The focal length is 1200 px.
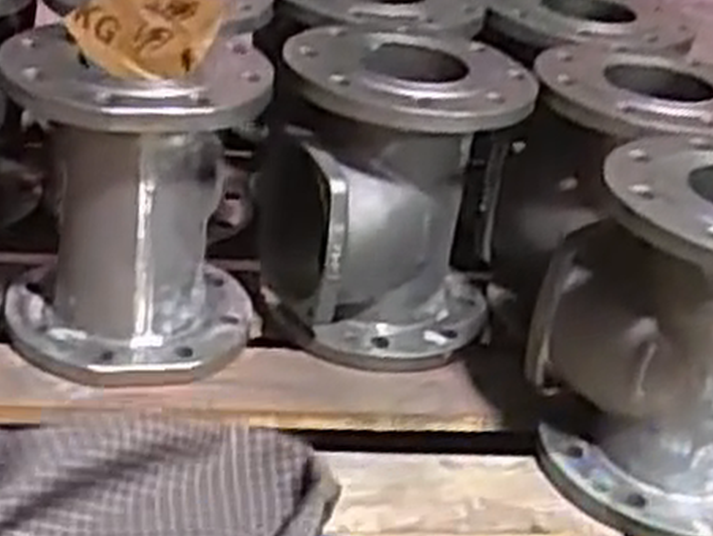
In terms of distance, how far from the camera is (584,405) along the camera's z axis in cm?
96.6

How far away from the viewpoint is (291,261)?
45.99 inches

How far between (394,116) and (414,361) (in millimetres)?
223

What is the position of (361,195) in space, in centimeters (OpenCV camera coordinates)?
(0.4, -5.9, 99.0)

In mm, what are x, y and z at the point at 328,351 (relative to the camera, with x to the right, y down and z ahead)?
(-25, 74, 1061)

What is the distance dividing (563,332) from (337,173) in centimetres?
21.8

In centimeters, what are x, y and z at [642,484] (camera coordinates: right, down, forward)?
(21.7, 16.4, 91.6)

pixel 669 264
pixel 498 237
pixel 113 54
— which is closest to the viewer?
pixel 669 264

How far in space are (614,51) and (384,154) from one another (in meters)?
0.236

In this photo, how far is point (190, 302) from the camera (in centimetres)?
103.8

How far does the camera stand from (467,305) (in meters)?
1.123

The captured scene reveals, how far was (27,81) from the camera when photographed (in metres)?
0.920

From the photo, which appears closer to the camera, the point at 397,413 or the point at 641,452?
the point at 641,452

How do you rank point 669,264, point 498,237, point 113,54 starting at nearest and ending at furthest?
point 669,264
point 113,54
point 498,237

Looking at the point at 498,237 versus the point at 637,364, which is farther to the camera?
the point at 498,237

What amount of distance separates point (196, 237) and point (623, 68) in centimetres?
39.9

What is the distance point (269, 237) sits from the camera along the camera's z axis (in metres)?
1.159

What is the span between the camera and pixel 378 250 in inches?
40.78

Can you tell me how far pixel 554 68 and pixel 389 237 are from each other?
20.1cm

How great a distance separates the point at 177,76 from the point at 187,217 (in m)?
0.118

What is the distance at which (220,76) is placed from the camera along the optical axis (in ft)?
3.141

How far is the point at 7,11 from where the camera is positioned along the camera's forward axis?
1090mm

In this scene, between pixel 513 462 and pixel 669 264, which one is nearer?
pixel 669 264
